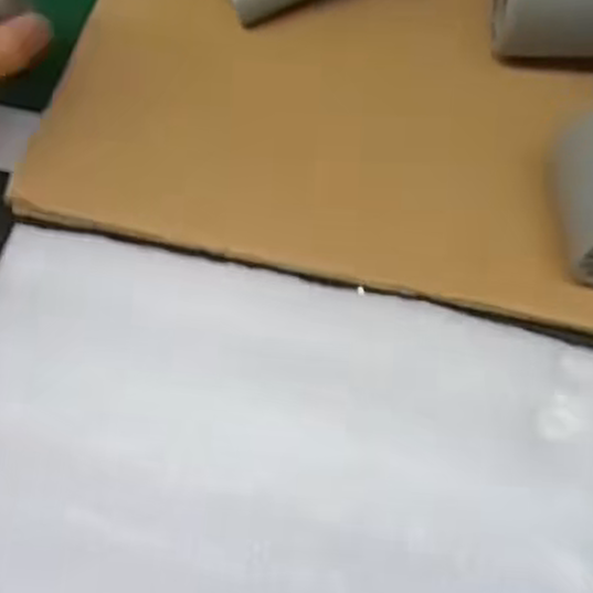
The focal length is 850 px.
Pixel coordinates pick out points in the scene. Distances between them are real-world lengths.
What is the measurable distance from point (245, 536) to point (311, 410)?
0.056 m

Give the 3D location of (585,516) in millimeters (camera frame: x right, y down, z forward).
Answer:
(108, 82, 319)

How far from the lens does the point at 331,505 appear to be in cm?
32.2

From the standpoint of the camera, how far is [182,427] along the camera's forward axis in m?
0.341

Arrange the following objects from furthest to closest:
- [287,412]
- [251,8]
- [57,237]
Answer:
[251,8] > [57,237] > [287,412]

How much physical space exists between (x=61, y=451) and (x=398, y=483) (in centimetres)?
13.4

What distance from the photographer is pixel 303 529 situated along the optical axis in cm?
31.9

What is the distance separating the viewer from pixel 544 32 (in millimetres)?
383

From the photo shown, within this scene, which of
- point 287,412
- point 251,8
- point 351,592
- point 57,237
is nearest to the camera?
point 351,592

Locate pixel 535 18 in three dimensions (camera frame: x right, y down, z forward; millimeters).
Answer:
(106, -123, 381)

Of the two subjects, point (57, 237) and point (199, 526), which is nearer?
point (199, 526)

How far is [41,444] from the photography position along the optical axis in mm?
337

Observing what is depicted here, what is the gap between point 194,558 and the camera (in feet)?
1.045

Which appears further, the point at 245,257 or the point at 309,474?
the point at 245,257

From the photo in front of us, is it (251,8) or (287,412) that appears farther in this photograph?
(251,8)

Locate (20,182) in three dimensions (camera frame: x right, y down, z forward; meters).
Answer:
(-0.128, -0.053, 0.390)

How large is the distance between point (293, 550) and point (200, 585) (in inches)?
1.46

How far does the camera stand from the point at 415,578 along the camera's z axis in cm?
30.9

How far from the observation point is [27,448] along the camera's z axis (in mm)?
335

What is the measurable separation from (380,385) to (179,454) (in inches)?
3.35

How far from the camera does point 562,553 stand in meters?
0.313

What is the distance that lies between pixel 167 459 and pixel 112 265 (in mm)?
92

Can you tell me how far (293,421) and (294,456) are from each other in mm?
15
